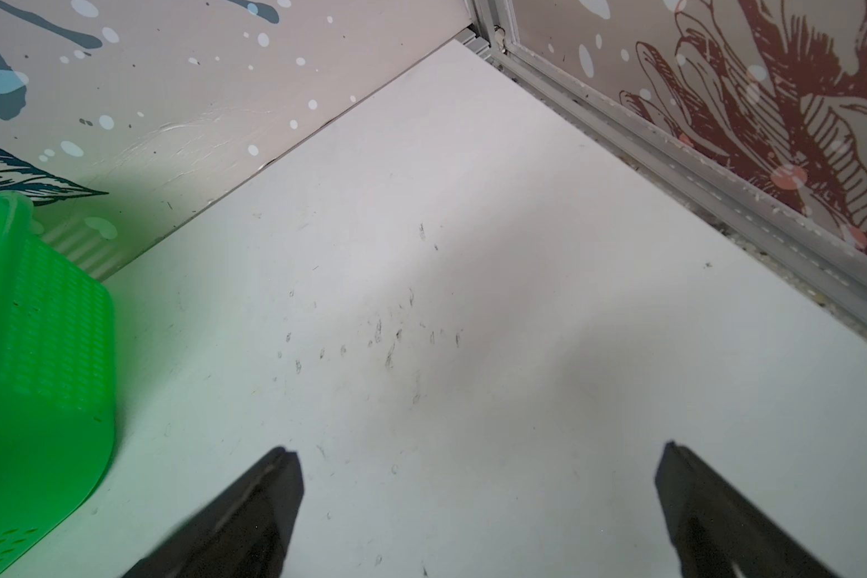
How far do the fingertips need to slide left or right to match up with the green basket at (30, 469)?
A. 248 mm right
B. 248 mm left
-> B. 248 mm left
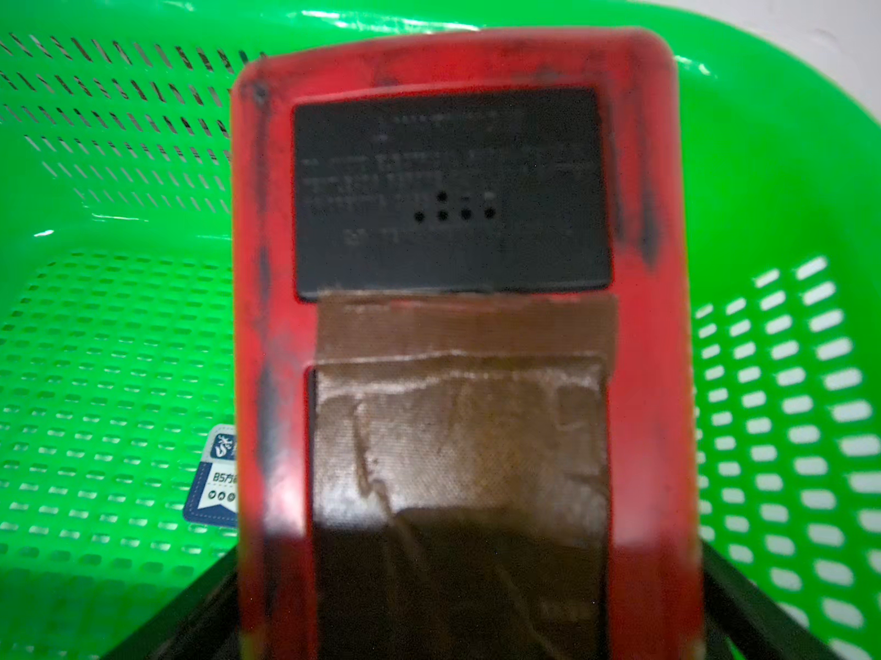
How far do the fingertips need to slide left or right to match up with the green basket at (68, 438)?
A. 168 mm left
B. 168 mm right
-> A. 168 mm left
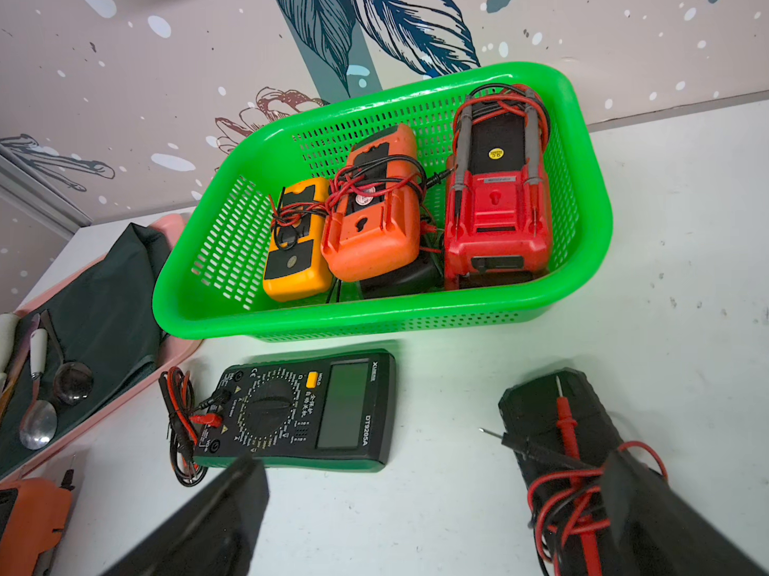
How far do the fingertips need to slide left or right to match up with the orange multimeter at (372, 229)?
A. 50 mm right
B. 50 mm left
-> B. 50 mm left
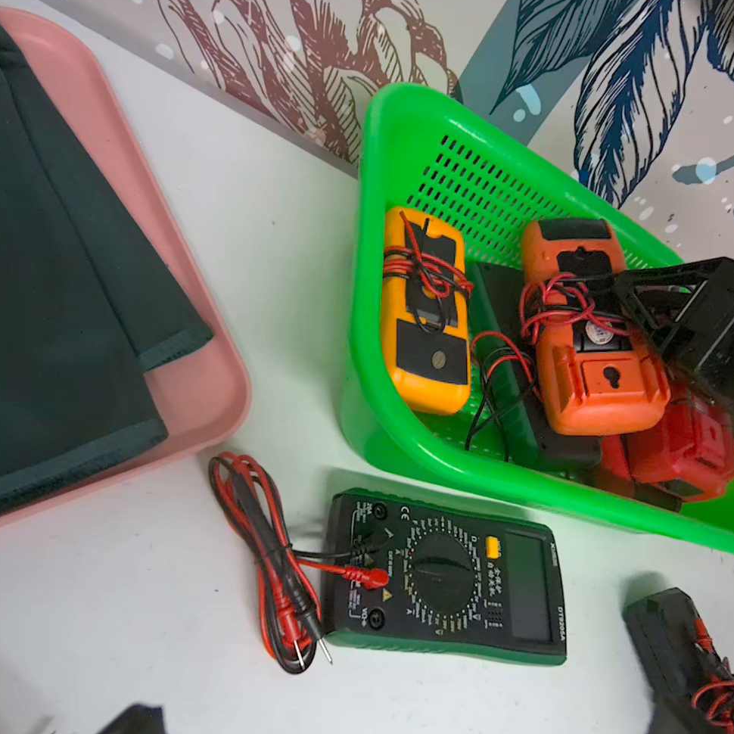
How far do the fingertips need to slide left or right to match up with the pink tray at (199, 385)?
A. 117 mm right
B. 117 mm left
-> B. 117 mm left
